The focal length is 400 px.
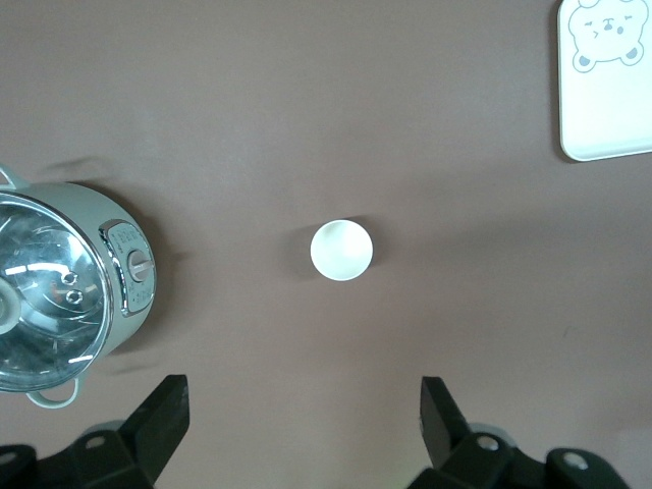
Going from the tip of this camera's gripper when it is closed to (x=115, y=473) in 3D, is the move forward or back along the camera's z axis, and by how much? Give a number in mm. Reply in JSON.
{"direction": "back", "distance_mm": 75}

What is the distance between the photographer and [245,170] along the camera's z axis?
21.88 inches

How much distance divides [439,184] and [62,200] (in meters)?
0.480

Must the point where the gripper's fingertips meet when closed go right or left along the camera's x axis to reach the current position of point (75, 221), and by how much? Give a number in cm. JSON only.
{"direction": "left", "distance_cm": 27.5}

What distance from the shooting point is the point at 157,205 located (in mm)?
566

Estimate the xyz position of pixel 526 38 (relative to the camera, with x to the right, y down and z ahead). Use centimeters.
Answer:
(26.2, -28.1, 52.1)

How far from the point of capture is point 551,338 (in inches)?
23.71

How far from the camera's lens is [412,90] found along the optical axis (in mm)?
534

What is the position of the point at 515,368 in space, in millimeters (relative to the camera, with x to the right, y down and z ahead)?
(291, 186, 612)

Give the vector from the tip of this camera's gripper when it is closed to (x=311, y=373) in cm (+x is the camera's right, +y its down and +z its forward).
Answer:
(-1.8, 13.2, 45.1)

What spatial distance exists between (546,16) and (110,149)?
61.7 cm

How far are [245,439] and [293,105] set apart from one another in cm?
52.3

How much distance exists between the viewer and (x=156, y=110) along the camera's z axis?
21.25 inches

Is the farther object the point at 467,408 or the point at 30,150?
the point at 467,408

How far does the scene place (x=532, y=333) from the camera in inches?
23.66

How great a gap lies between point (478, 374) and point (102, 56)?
710mm

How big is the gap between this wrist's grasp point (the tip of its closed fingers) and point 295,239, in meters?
0.419

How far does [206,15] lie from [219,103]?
111 millimetres

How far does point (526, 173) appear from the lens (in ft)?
1.822

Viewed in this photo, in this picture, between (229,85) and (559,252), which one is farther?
(559,252)

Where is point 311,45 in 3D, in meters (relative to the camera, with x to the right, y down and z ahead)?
(-0.024, -0.271, 0.524)

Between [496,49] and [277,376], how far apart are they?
56.4cm

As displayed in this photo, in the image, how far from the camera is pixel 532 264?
58.1 centimetres

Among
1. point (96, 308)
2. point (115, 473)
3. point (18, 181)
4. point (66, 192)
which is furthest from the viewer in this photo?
point (96, 308)

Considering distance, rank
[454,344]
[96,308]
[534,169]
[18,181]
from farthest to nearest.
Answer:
[454,344] → [534,169] → [96,308] → [18,181]

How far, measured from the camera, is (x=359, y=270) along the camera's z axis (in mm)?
494

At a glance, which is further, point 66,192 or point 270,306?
point 270,306
